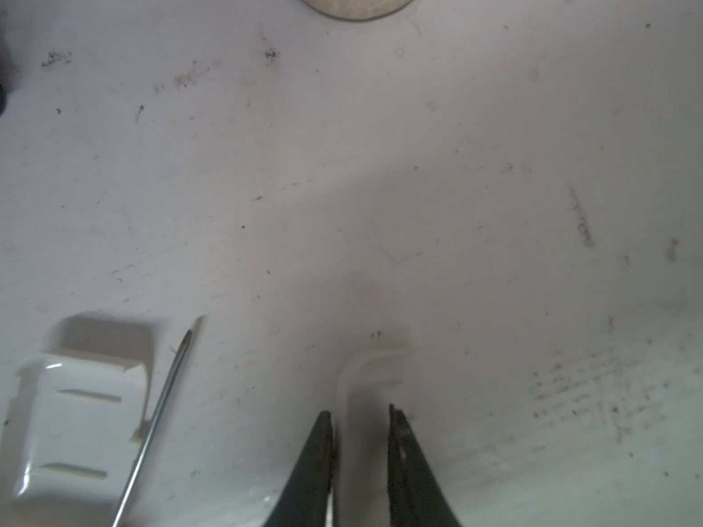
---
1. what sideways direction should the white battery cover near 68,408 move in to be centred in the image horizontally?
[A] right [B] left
A
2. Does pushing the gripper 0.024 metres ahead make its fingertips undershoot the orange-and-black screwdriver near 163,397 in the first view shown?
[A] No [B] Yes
A
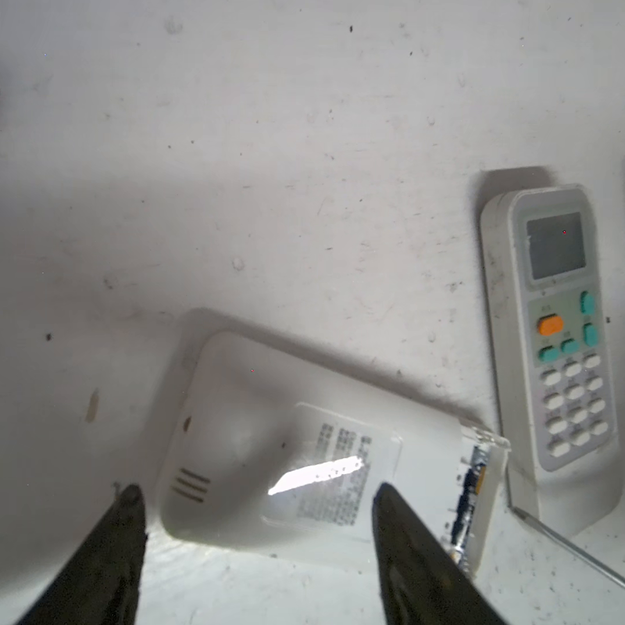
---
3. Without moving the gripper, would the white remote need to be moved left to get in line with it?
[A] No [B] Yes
B
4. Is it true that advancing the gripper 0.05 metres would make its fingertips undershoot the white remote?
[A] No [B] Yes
B
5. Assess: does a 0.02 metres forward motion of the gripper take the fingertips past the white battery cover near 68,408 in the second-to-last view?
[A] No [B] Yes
B
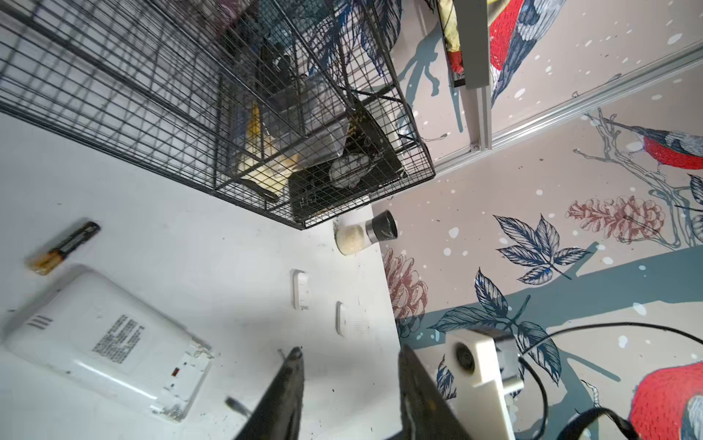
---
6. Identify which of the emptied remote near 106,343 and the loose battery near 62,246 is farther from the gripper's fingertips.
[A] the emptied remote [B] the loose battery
B
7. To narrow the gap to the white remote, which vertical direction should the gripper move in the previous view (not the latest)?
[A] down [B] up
B
